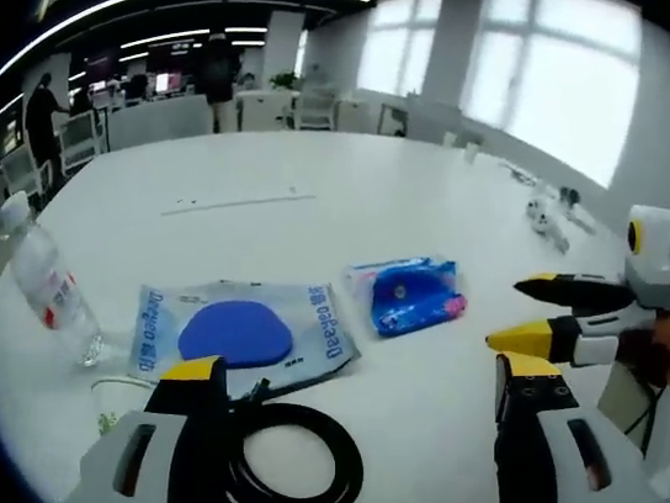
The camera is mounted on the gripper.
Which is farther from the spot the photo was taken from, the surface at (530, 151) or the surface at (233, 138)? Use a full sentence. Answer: Given the surface at (530, 151) and the surface at (233, 138), the farther one from the lens is the surface at (530, 151).
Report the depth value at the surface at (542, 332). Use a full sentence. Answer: From where the picture was taken, the surface at (542, 332) is about 127 mm away.
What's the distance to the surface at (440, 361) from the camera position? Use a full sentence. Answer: In camera coordinates, the surface at (440, 361) has a depth of 237 mm.
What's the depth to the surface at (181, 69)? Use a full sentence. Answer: From where the picture was taken, the surface at (181, 69) is about 2138 mm away.
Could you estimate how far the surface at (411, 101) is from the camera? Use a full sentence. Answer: The z-distance from the camera to the surface at (411, 101) is 1197 mm.
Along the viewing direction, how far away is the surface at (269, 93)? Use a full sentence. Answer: Along the camera's viewing axis, the surface at (269, 93) is 2616 mm out.
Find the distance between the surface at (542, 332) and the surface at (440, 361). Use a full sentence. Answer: The distance of the surface at (542, 332) from the surface at (440, 361) is about 129 mm.
